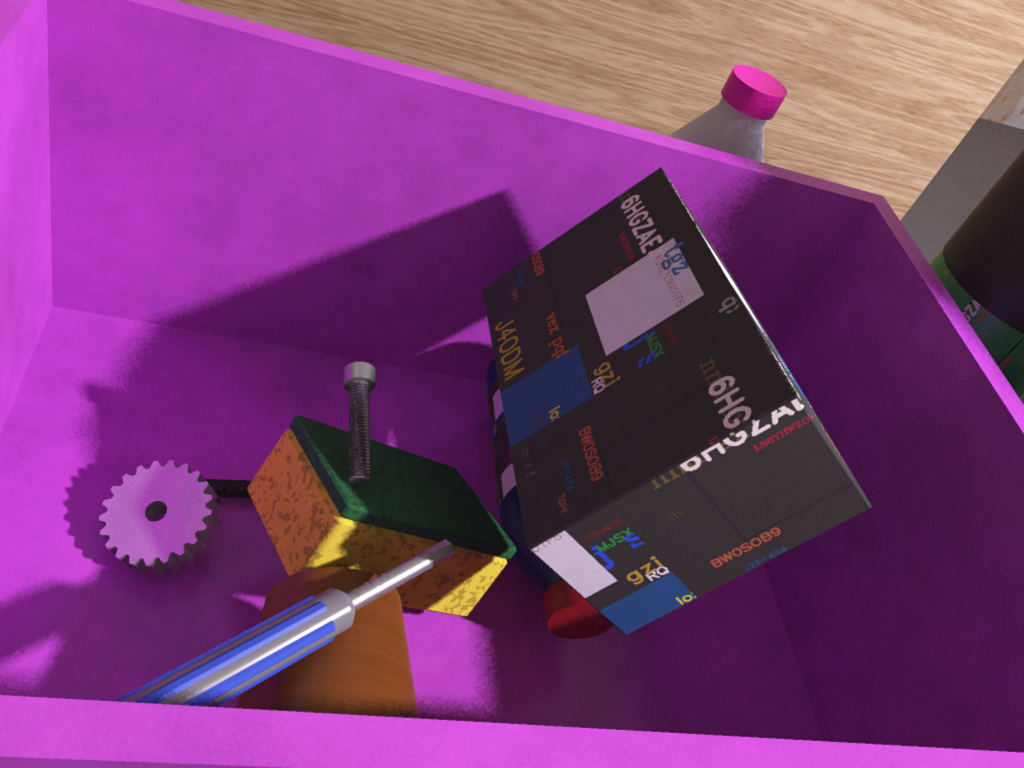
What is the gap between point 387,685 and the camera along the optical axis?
28.6cm

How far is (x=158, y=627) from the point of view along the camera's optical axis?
0.351 metres

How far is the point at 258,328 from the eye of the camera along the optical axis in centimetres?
46.8

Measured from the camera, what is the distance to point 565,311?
14.05 inches

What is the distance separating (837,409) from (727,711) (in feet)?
0.513

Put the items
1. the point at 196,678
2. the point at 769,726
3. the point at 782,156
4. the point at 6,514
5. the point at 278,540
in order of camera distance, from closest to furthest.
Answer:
the point at 196,678, the point at 278,540, the point at 6,514, the point at 769,726, the point at 782,156

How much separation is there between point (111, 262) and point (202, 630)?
18.7 centimetres

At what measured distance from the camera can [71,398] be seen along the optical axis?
16.20 inches

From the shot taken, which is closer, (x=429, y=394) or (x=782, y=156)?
(x=429, y=394)

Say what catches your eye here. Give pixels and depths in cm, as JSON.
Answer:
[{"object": "box", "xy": [653, 414], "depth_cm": 28.9}, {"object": "sponge", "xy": [377, 516], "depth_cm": 32.1}]

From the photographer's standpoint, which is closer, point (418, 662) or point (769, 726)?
point (418, 662)

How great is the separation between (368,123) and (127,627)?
0.754ft

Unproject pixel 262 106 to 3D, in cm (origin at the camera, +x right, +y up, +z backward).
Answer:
(-10.6, 11.8, -38.0)

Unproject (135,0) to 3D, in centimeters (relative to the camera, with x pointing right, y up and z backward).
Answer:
(-14.6, 14.9, -34.6)

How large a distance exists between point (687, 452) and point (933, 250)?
2477mm

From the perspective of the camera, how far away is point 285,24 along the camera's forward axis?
0.751 metres

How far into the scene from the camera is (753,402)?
0.266 metres

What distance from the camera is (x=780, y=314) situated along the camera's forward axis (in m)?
0.496
